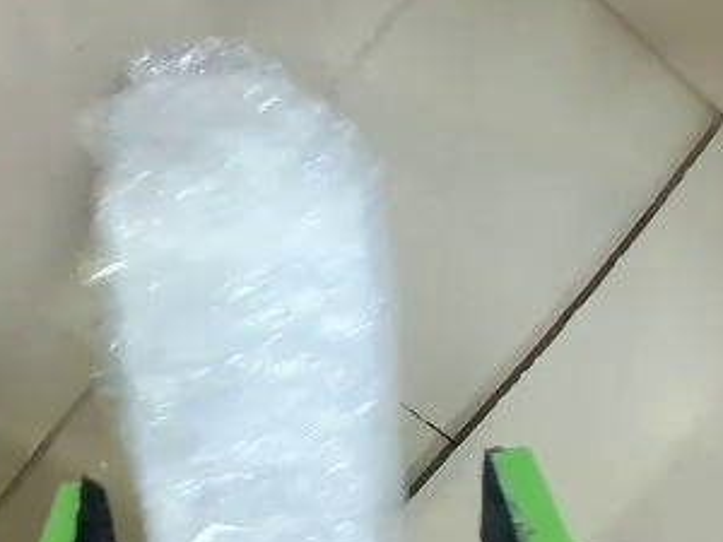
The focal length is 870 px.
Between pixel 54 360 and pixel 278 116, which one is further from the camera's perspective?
pixel 54 360

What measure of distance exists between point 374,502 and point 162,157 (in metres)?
0.081

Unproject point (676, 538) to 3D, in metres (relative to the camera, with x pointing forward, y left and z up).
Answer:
(0.270, -0.107, -0.088)

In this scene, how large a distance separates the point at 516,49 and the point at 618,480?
0.441 ft

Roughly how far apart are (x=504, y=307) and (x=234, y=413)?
0.105m

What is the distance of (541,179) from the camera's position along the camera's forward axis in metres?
0.235

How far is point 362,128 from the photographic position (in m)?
0.227

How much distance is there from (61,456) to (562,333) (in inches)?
5.90

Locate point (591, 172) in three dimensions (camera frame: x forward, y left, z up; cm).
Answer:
(23.6, -6.4, 2.7)

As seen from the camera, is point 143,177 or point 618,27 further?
point 618,27

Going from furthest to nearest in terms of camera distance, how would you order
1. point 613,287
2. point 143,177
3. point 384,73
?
point 613,287
point 384,73
point 143,177

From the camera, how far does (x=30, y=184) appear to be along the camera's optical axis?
0.221 metres

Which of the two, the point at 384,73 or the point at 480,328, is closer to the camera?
the point at 384,73

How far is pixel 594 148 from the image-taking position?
0.234 metres

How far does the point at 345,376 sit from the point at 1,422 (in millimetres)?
128

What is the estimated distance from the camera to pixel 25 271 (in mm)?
227

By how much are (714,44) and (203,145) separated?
0.124m

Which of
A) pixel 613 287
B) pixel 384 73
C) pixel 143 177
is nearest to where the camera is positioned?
pixel 143 177

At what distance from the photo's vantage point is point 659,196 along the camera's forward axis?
0.787ft

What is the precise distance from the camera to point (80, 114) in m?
0.218

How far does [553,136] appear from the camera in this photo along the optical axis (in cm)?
23.2

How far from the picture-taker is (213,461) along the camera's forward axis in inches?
6.43

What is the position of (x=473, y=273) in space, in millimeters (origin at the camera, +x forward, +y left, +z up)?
(240, -31, -1)
